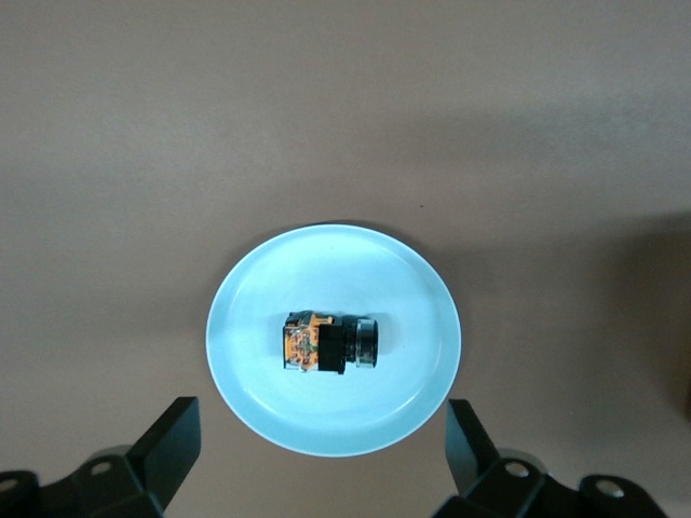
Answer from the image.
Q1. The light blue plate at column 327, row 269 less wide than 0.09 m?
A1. No.

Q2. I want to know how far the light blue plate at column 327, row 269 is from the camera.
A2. 30.6 cm.

